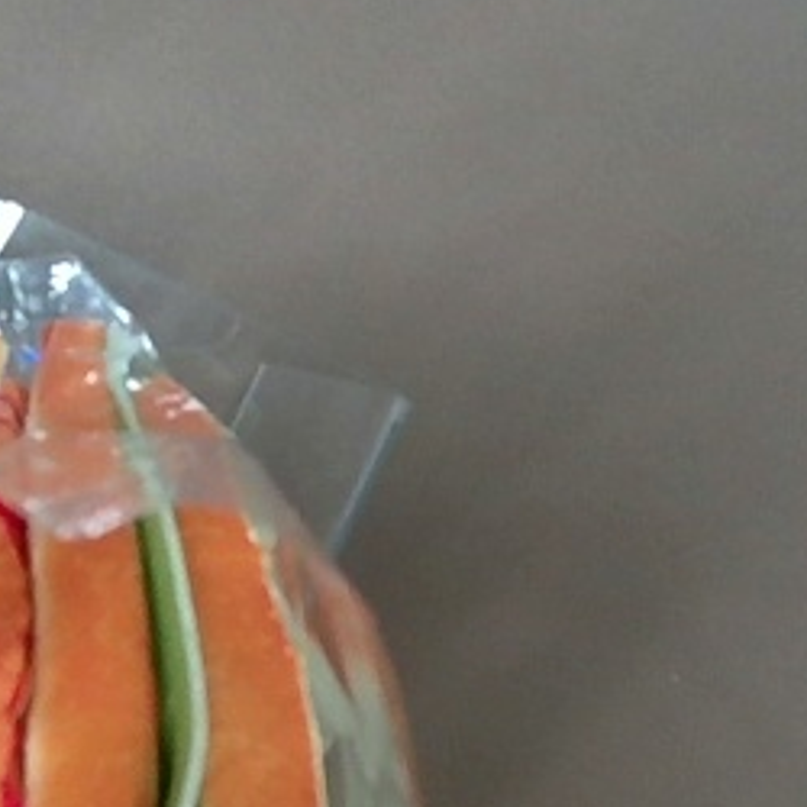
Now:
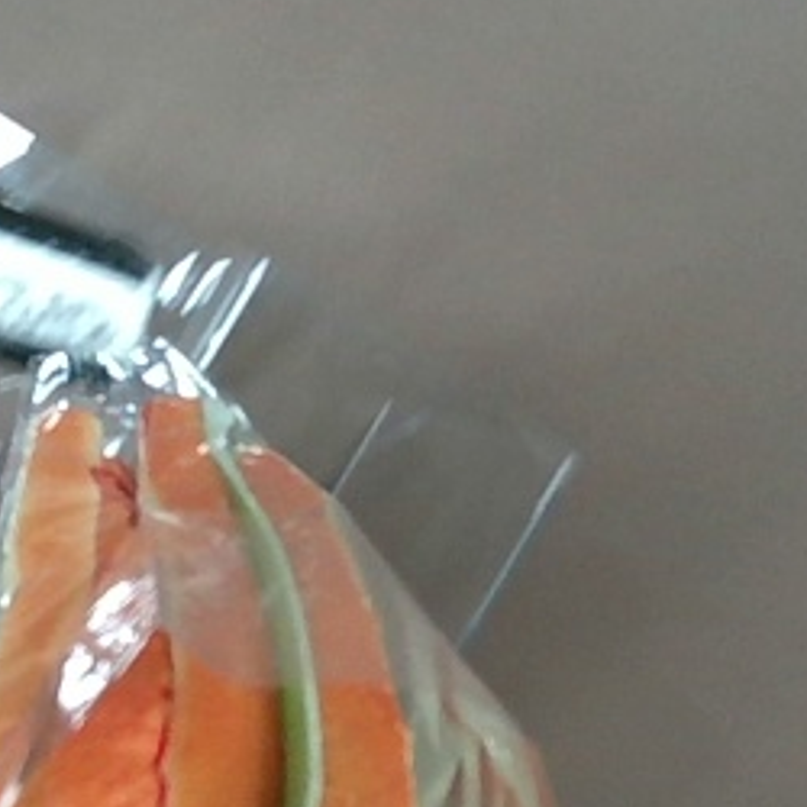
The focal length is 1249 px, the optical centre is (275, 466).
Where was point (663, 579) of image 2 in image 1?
[587, 530]
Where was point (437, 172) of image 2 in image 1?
[290, 106]
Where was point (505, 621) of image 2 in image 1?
[417, 592]
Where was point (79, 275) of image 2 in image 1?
out of view
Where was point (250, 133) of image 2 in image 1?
[77, 82]
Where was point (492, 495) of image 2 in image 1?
[388, 455]
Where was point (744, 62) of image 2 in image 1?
out of view
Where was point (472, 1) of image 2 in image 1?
out of view
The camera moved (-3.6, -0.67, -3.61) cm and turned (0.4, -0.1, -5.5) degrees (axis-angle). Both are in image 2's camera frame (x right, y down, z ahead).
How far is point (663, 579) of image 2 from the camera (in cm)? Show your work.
Same point in image 1: (587, 530)
Lens distortion: small
Without the rotation = (587, 530) rotated by (-0.4, 0.1, 5.5) degrees = (581, 569)
Parallax in x = 581 - 663 = -82 px
Pixels from centre = 581 - 275 = 306 px
Depth = (focal length · move right - pixels from centre · move ahead) / parallax = (1249 · (-3.6) - 306 · (-3.61)) / (-82) = (-4496.4 - (-1104.66)) / (-82) = -3391.74 / (-82) = 41.4 cm
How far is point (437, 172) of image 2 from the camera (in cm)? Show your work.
Same point in image 1: (290, 106)
Lens distortion: small
Without the rotation = (290, 106) rotated by (-0.4, 0.1, 5.5) degrees = (326, 119)
Parallax in x = 326 - 437 = -111 px
Pixels from centre = 326 - 275 = 51 px
Depth = (focal length · move right - pixels from centre · move ahead) / parallax = (1249 · (-3.6) - 51 · (-3.61)) / (-111) = (-4496.4 - (-184.11)) / (-111) = -4312.29 / (-111) = 38.8 cm
